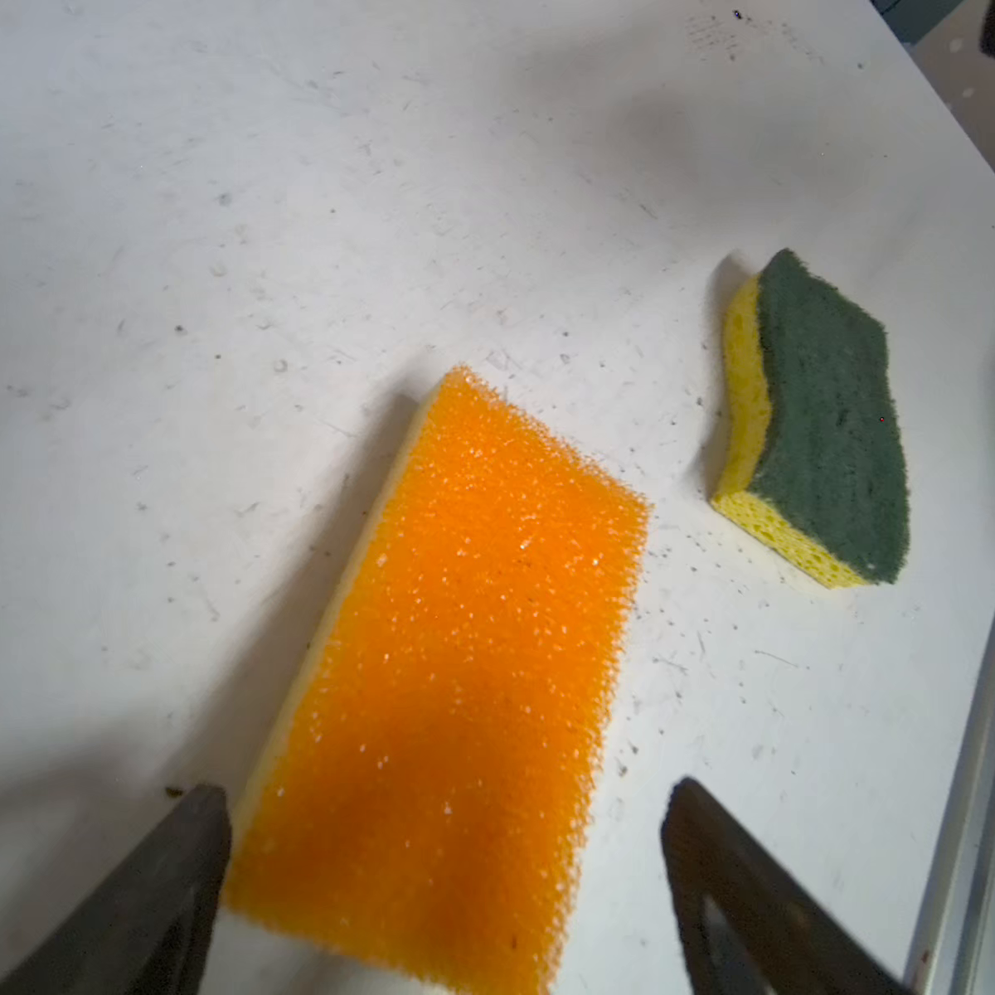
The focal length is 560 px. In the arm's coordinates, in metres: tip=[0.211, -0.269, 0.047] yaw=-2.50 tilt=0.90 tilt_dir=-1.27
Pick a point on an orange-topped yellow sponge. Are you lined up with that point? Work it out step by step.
Orange-topped yellow sponge: pixel (415, 803)
Spot straight below the gripper: (397, 794)
Error right in the picture ≈ 0.004 m
Error up in the picture ≈ -0.002 m
Picture right, in the arm's axes = (cos(yaw), sin(yaw)) = (cos(-2.50), sin(-2.50)) = (-0.801, -0.598)
Picture up, in the arm's axes = (-sin(yaw), cos(yaw)) = (0.598, -0.801)
Move = error right · picture right + error up · picture up = 0.004 · (-0.801, -0.598) + (-0.002) · (0.598, -0.801) = (-0.004, -0.001) m
New position = tip + move = (0.211, -0.269) + (-0.004, -0.001) = (0.207, -0.270) m
Distance to move = √((-0.004)² + (-0.001)²) = 0.004 m
Lined up (within 0.02 m)? 0.004 < 0.02, so yes
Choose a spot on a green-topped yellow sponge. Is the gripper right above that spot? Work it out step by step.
Green-topped yellow sponge: pixel (813, 474)
Spot straight below the gripper: (397, 794)
Error right in the picture ≈ 0.144 m
Error up in the picture ≈ 0.084 m
Picture right, in the arm's axes = (cos(yaw), sin(yaw)) = (cos(-2.50), sin(-2.50)) = (-0.801, -0.598)
Picture up, in the arm's axes = (-sin(yaw), cos(yaw)) = (0.598, -0.801)
Move = error right · picture right + error up · picture up = 0.144 · (-0.801, -0.598) + 0.084 · (0.598, -0.801) = (-0.065, -0.153) m
New position = tip + move = (0.211, -0.269) + (-0.065, -0.153) = (0.146, -0.422) m
Distance to move = √((-0.065)² + (-0.153)²) = 0.166 m
Lined up (within 0.02 m)? 0.166 ≥ 0.02, so no
